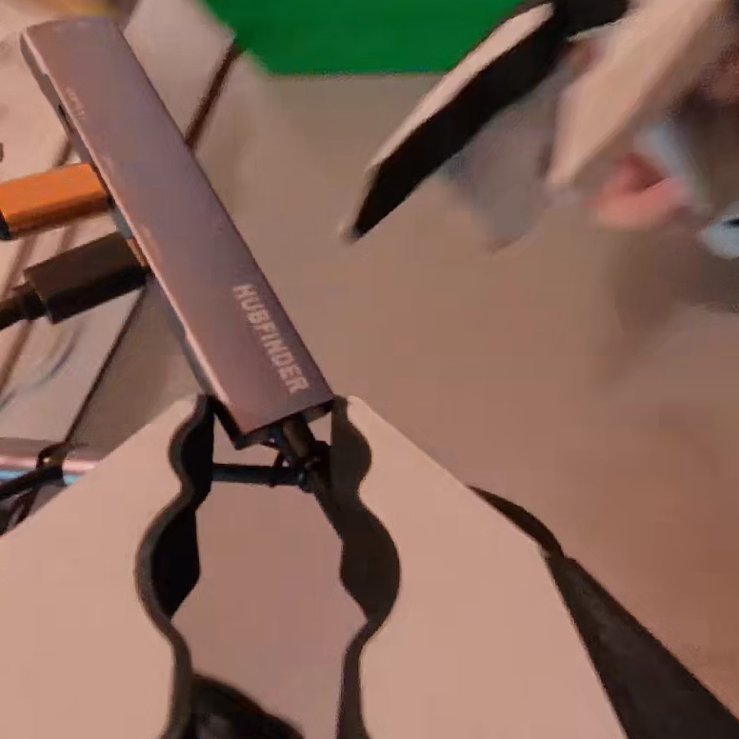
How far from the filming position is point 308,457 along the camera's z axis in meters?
0.140

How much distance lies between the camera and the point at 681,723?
7.5 cm

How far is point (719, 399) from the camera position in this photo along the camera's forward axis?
0.342m

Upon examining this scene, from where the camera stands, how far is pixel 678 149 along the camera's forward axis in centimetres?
22.7

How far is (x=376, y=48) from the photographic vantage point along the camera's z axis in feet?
1.705

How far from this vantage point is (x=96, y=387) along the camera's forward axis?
0.534 metres

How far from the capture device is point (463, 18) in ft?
1.515

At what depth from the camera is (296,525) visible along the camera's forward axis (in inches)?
15.76
